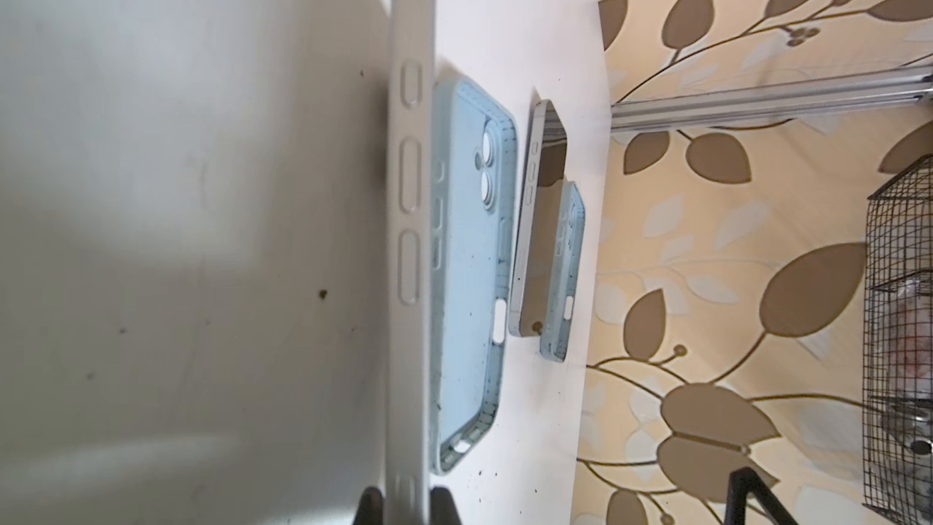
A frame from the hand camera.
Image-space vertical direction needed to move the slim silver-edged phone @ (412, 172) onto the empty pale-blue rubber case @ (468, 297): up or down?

down

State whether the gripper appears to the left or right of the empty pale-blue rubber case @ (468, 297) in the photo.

left

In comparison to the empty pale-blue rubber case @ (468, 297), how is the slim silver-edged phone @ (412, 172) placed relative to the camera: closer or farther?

closer

